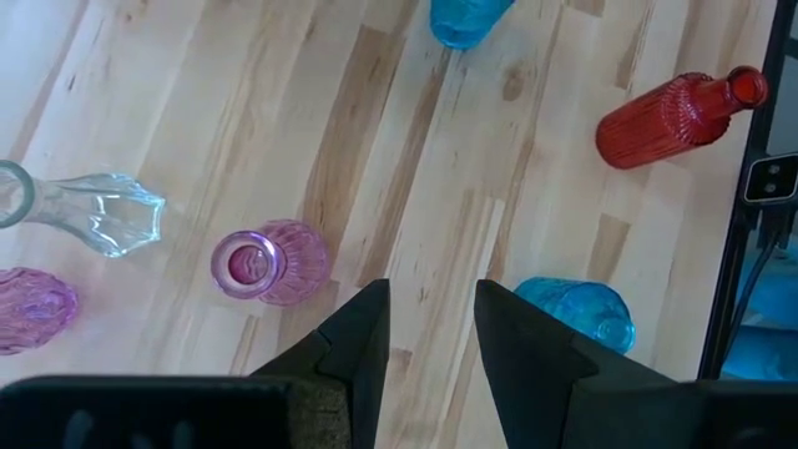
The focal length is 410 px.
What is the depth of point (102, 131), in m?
0.34
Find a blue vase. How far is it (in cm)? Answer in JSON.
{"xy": [582, 303], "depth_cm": 28.2}
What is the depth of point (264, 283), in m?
0.20
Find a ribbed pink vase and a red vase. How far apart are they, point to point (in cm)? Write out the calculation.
Ribbed pink vase: pixel (38, 298), depth ~ 28.0 cm
Red vase: pixel (671, 120), depth ~ 30.1 cm
Gap in the image plane ~ 47.6 cm
Depth gap = 30.1 - 28.0 = 2.1 cm
Straight-line distance = sqrt(gap in the image plane**2 + depth gap**2) = sqrt(47.6**2 + 2.1**2) = 47.6 cm
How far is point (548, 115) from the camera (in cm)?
38.4
